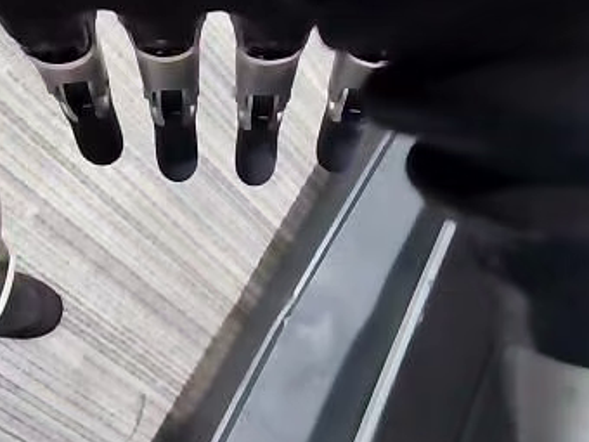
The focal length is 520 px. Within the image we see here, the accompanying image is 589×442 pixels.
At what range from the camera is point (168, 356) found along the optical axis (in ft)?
2.007

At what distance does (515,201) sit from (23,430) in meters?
0.560

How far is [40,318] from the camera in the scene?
1.638 ft

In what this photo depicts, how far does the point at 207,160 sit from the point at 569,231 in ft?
2.145

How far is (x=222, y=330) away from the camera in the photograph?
66.7cm

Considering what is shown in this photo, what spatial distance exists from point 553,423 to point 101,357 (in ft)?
1.803

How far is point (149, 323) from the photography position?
0.605m

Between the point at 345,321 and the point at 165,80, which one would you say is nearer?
the point at 165,80

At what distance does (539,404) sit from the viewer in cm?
8.8

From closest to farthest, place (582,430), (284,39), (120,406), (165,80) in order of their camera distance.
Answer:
(582,430)
(284,39)
(165,80)
(120,406)

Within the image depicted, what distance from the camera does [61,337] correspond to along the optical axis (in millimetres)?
534

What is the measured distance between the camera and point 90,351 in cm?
55.3

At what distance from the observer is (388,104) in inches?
3.03

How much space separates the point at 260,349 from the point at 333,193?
0.879 ft

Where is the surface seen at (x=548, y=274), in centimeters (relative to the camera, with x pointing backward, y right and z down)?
(-7.4, 3.3, 0.8)

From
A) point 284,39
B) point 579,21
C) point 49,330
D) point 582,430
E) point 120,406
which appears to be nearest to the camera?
point 579,21

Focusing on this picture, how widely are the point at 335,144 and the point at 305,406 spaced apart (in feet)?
1.494

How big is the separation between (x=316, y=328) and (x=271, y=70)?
0.479 meters

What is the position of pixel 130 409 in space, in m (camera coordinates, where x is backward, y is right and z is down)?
(-0.568, -0.187, 0.216)

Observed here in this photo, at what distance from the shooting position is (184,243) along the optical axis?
0.656 meters

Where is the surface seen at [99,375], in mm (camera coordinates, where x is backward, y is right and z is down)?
(-553, -217, 171)

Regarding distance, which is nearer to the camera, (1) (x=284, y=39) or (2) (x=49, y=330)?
(1) (x=284, y=39)
